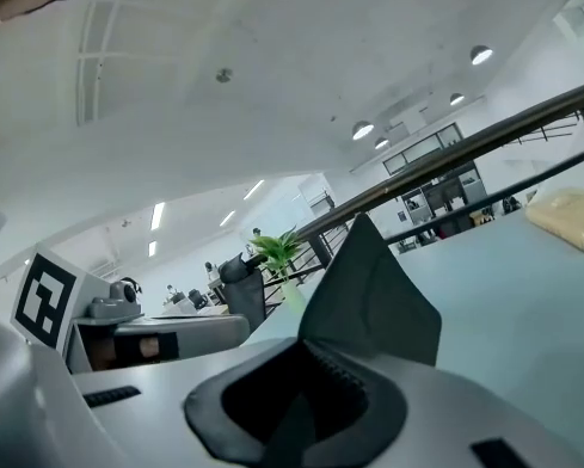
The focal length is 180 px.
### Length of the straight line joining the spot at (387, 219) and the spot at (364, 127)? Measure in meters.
approx 4.378 meters

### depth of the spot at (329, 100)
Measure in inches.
Looks like 138.6 inches.

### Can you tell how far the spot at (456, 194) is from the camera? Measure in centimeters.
536.8 centimeters from the camera.

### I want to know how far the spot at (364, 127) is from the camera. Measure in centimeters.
I'd estimate 331.6 centimeters.

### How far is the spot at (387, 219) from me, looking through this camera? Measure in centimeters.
666.2 centimeters or so.

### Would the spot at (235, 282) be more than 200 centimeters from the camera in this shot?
no

